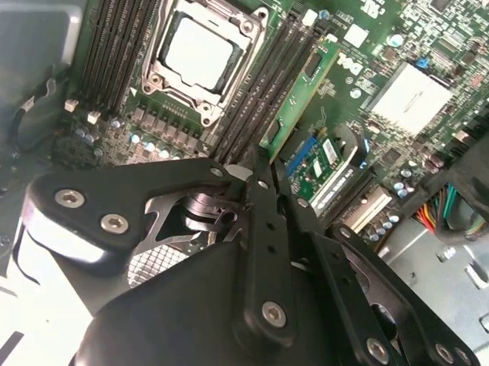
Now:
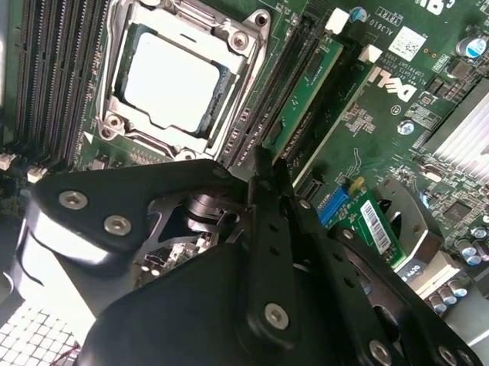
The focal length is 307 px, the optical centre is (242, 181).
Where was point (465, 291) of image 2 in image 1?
[397, 218]
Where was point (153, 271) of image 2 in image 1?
hidden
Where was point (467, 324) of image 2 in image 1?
[398, 242]
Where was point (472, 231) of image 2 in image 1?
[402, 172]
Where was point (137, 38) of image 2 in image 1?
[178, 21]
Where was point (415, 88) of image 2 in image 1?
[361, 66]
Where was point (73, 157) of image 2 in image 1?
[120, 106]
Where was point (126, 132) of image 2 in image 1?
[163, 88]
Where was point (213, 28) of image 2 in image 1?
[230, 18]
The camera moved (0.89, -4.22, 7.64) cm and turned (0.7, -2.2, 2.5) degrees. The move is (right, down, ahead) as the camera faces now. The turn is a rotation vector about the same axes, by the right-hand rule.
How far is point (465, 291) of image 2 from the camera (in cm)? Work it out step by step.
In image 1: (397, 218)
Lens distortion: small
With the camera's turn undone = (397, 218) rotated by (-0.7, 2.2, -2.5) degrees = (414, 215)
Parallax in y = 215 - 291 = -76 px
Pixels from centre = 215 - 181 = 34 px
Depth = (focal length · move down - pixels from centre · move ahead) / parallax = (307 · (-4.22) - 34 · 7.64) / (-76) = (-1295.54 - 259.76) / (-76) = -1555.3 / (-76) = 20.5 cm
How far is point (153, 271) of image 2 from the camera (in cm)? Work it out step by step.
In image 1: hidden, so can't triangulate
Depth ≈ 22.3 cm
